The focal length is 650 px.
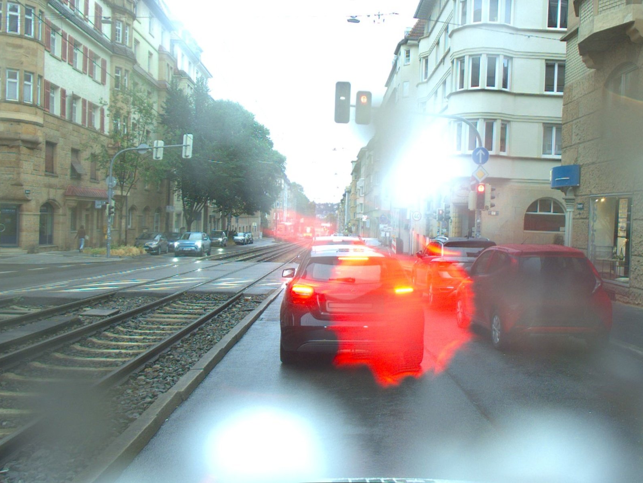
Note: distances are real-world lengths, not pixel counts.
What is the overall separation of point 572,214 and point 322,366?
1298 centimetres

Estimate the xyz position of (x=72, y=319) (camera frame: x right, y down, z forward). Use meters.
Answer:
(-4.19, 1.24, 11.12)

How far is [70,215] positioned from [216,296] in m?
27.1

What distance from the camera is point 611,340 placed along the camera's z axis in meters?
8.95

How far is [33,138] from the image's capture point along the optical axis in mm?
34802

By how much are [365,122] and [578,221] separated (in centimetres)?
766

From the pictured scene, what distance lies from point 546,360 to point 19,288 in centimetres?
1345

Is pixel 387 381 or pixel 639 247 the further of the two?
pixel 639 247

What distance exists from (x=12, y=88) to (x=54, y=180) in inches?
237

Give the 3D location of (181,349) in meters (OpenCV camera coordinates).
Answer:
(-1.97, 1.44, 9.22)

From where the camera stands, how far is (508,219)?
3409 centimetres

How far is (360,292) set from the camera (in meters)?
7.56

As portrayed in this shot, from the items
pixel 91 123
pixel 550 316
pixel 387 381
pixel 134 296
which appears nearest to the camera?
pixel 387 381

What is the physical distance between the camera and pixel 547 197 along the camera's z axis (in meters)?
34.3

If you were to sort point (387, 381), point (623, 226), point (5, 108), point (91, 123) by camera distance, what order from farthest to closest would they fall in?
point (91, 123), point (5, 108), point (623, 226), point (387, 381)

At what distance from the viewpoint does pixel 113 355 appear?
900 centimetres

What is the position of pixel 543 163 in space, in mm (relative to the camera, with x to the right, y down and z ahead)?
(11797, -3941, 34002)

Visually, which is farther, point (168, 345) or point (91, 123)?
point (91, 123)

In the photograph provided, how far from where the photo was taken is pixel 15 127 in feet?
112

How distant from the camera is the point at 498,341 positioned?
368 inches

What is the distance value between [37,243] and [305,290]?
107 ft

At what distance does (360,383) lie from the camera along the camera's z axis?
7.36 m

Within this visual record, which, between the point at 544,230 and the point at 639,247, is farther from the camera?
the point at 544,230
